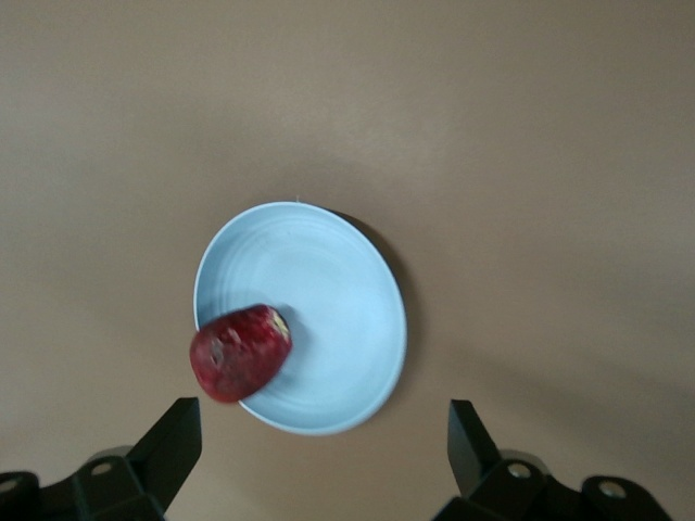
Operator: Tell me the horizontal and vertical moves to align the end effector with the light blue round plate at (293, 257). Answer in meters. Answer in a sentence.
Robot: The sideways and vertical offset from the gripper's axis to the light blue round plate is 0.040 meters left and 0.051 meters up.
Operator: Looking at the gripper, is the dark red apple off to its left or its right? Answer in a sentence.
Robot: For alignment with the dark red apple, the direction of travel is left.
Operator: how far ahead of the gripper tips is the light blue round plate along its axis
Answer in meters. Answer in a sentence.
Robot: Measured along the approach axis, the fingertips are short of the light blue round plate by 0.209 meters.
